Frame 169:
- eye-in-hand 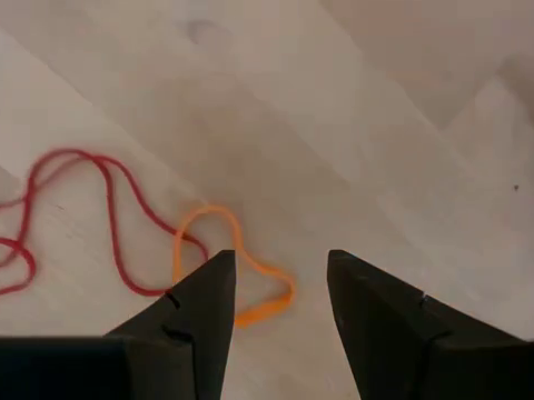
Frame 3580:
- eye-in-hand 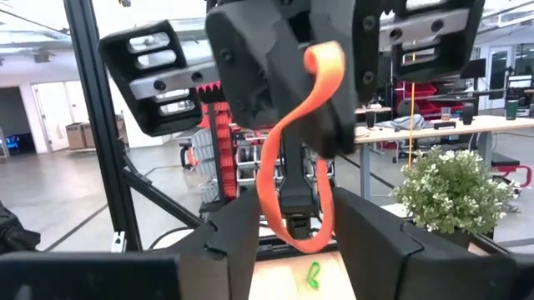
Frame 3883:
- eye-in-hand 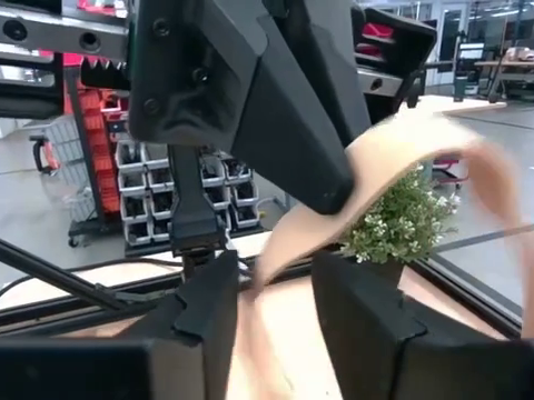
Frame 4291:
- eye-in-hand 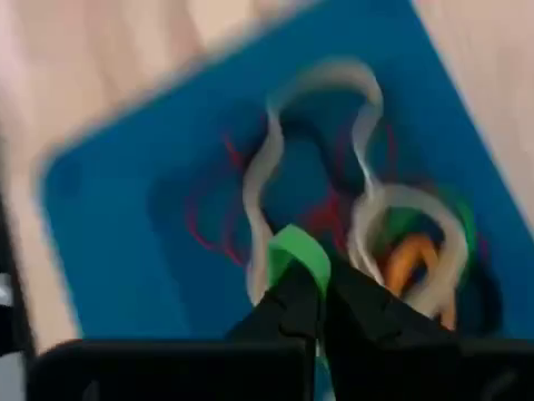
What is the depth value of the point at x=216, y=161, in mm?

220

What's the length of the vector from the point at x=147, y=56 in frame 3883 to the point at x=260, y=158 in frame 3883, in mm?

47

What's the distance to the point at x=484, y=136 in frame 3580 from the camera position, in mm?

2482

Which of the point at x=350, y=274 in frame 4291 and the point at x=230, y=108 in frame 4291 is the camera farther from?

point at x=230, y=108 in frame 4291

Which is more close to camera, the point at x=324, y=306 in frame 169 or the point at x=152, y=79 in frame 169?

point at x=152, y=79 in frame 169

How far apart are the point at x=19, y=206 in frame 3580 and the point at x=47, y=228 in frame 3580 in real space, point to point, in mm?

1096

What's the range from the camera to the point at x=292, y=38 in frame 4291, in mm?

158

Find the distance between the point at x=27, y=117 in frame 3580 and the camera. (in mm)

4643

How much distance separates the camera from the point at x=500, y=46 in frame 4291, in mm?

175

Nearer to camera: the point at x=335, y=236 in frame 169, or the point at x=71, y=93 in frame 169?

point at x=71, y=93 in frame 169

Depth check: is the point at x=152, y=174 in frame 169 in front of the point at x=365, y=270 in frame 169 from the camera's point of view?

No.

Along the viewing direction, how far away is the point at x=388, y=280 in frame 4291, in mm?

150

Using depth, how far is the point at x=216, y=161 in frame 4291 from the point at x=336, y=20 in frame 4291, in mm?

105

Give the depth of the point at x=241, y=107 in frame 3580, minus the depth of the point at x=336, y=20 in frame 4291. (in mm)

-22

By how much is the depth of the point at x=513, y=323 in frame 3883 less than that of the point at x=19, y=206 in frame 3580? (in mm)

2793

